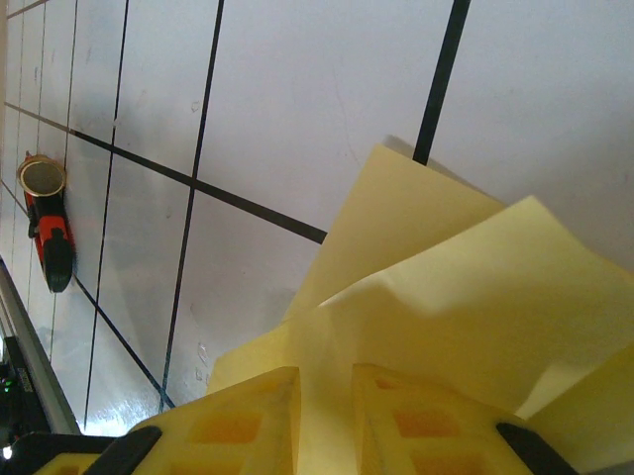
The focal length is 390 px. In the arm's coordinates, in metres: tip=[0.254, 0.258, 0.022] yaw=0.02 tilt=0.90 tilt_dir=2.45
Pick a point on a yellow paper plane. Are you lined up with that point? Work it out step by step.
Yellow paper plane: pixel (446, 297)
Where the gripper would land if lowered vertically: (351, 377)
Offset right in the picture ≈ 0.027 m
Offset up in the picture ≈ 0.020 m
Picture right, in the arm's axes = (cos(yaw), sin(yaw)) = (cos(0.02), sin(0.02)) = (1.000, 0.020)
Picture up, in the arm's axes = (-sin(yaw), cos(yaw)) = (-0.020, 1.000)
Move = offset right × picture right + offset up × picture up = 0.027 × (1.000, 0.020) + 0.020 × (-0.020, 1.000) = (0.027, 0.021) m
Goal = tip + move = (0.254, 0.258) + (0.027, 0.021) = (0.281, 0.279) m
Distance to move = √(0.027² + 0.021²) = 0.034 m
Lined up (within 0.02 m)? 0.034 ≥ 0.02, so no
